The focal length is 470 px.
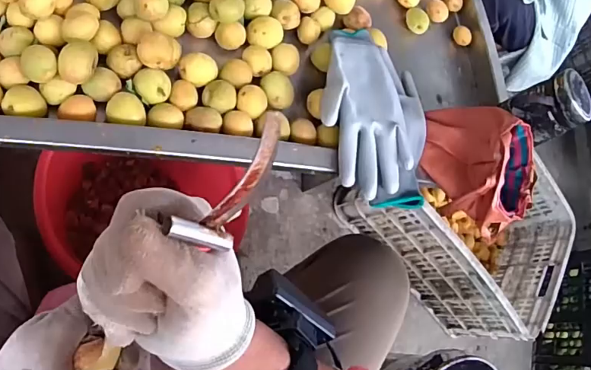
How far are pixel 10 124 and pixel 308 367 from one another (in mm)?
334

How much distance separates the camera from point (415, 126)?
55.6 cm

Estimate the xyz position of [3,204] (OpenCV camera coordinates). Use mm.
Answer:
(-520, 35, 724)

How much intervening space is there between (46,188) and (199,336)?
43.3 centimetres

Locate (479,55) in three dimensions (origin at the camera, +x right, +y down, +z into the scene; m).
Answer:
(0.328, -0.209, 0.737)

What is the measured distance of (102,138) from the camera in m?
0.406

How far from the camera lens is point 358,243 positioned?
1.844 ft

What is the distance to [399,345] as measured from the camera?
3.455ft

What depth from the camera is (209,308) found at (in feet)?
0.697

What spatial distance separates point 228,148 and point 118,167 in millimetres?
446

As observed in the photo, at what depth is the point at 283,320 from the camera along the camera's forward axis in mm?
311

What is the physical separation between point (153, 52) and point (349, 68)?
0.232 meters

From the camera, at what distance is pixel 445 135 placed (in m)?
0.575

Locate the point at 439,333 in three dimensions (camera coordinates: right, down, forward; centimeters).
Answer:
(38.8, 35.7, 111.5)

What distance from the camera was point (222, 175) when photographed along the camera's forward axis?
68.1 centimetres

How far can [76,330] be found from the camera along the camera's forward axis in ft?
0.840
